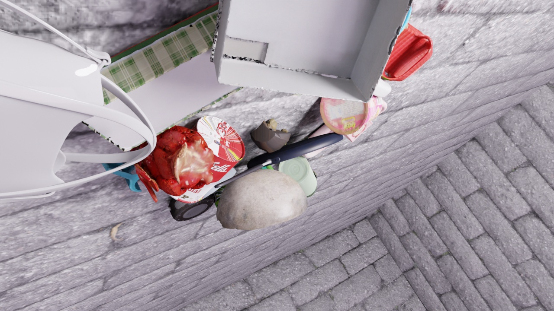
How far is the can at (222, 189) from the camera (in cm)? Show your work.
Opposite edges: (214, 203), (271, 165)
True size: about 15.4 cm
Size in pixels = sqrt((271 - 214)^2 + (203 - 165)^2) = 69 px
Focal length: about 400 px
Distance from the camera = focal length * true size / size in pixels = 400 * 15.4 / 69 = 89.3 cm
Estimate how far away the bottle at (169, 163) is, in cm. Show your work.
Opposite edges: (140, 180), (207, 145)
True size: about 9.9 cm
Size in pixels = sqrt((207 - 140)^2 + (180 - 145)^2) = 76 px
Distance from the camera = focal length * true size / size in pixels = 400 * 9.9 / 76 = 52.1 cm
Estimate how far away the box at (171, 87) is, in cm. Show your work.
Opposite edges: (84, 122), (216, 5)
True size: about 20.0 cm
Size in pixels = sqrt((216 - 84)^2 + (122 - 5)^2) = 176 px
Distance from the camera = focal length * true size / size in pixels = 400 * 20.0 / 176 = 45.5 cm
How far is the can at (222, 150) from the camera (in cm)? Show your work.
Opposite edges: (219, 118), (189, 203)
True size: about 14.0 cm
Size in pixels = sqrt((219 - 189)^2 + (203 - 118)^2) = 90 px
Distance from the camera = focal length * true size / size in pixels = 400 * 14.0 / 90 = 62.2 cm
